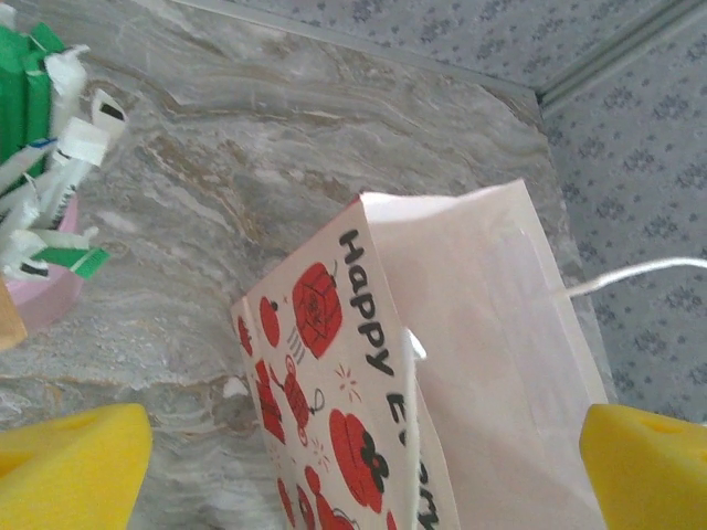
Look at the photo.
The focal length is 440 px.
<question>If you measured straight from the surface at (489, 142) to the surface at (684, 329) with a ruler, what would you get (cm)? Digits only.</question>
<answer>41.2</answer>
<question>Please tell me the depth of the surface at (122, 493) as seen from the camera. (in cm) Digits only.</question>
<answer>8.4</answer>
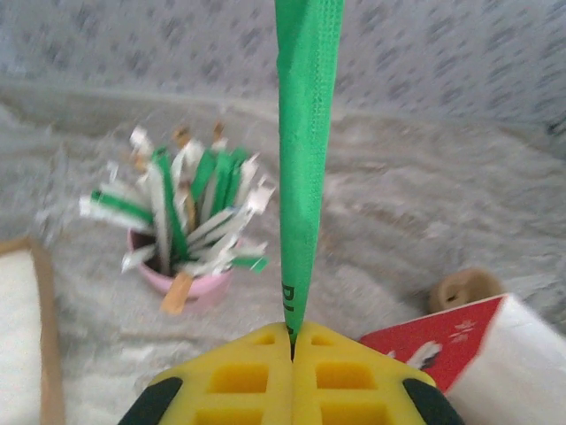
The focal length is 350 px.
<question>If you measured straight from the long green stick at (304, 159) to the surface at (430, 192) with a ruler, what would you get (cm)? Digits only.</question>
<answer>59.6</answer>
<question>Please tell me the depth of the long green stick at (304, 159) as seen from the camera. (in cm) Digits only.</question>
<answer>7.0</answer>
